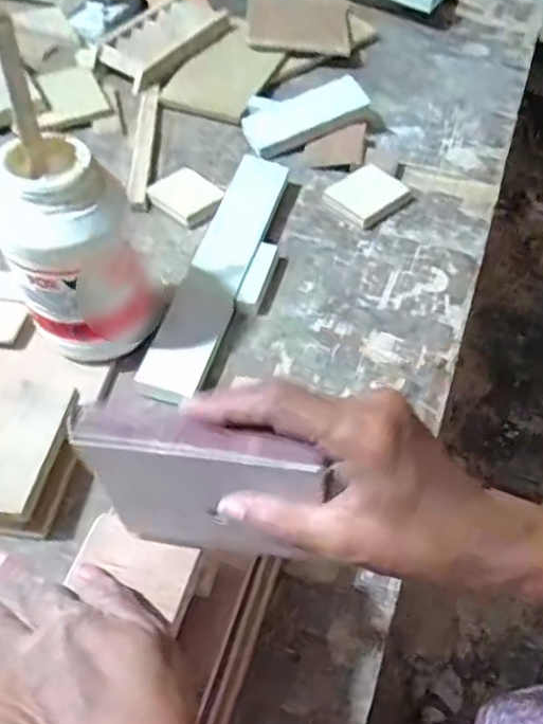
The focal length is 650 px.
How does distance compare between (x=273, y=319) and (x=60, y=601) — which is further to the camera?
(x=273, y=319)

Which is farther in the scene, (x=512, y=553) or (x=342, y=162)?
(x=342, y=162)

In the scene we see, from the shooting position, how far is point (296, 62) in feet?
3.068

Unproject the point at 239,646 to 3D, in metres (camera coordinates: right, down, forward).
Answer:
(-0.017, 0.153, 0.335)

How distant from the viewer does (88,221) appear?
1.610ft

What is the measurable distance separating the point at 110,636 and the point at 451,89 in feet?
2.967

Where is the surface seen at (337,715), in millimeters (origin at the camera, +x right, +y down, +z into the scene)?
(43, 233, 399)

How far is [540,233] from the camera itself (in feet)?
7.203

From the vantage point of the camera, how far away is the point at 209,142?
32.90 inches

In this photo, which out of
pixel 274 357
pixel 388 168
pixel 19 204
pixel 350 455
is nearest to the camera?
pixel 350 455

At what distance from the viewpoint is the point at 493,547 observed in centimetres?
24.1

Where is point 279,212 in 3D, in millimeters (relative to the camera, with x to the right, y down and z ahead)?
(12, -156, 725)

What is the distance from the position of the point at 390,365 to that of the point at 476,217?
25.3cm

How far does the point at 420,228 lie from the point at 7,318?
42.4cm

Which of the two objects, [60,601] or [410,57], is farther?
[410,57]

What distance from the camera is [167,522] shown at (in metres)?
0.303

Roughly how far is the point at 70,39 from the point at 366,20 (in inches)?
16.55

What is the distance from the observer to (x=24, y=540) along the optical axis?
19.09 inches

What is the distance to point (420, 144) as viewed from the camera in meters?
0.831

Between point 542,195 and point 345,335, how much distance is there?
2.318 metres

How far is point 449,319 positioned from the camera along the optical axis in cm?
62.9

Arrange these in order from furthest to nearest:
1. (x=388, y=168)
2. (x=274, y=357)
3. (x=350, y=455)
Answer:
1. (x=388, y=168)
2. (x=274, y=357)
3. (x=350, y=455)

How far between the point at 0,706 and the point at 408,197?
0.644m
